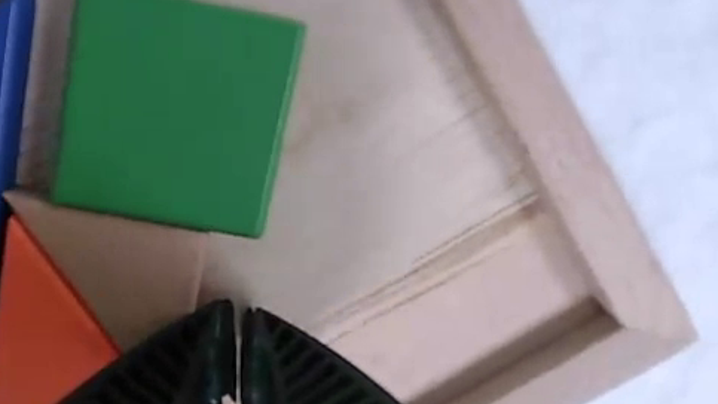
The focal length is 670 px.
Q: Which way does the green square travel if it's shoved outward, away from the photo's middle, right or left?
A: left
Q: Which side of centre, left or right, is the only one the green square is absent from?
A: right
